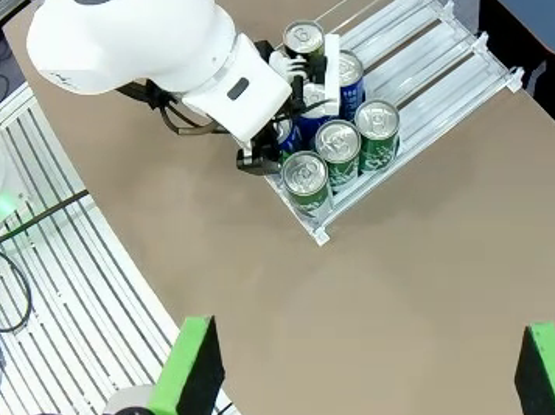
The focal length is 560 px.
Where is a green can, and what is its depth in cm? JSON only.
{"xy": [303, 171], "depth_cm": 61.6}
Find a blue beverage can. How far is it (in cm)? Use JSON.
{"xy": [289, 137], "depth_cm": 64.8}
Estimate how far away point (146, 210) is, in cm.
75.0
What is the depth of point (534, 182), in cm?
75.6
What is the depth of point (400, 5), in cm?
84.3
